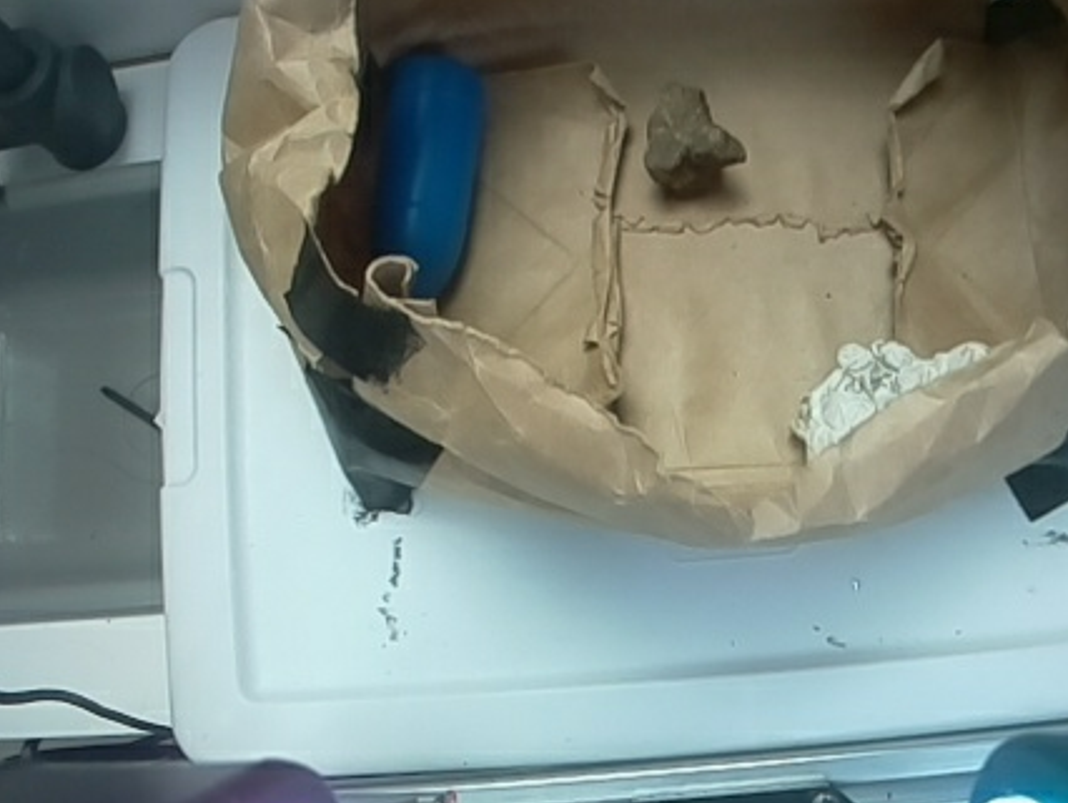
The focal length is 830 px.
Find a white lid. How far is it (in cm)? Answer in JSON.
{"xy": [723, 636], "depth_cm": 29.7}
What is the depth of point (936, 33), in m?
0.298
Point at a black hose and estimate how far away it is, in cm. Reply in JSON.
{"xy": [8, 84], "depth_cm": 29.8}
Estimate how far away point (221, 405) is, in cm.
31.3
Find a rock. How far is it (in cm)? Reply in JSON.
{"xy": [690, 139], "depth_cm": 29.0}
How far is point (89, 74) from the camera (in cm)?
31.9
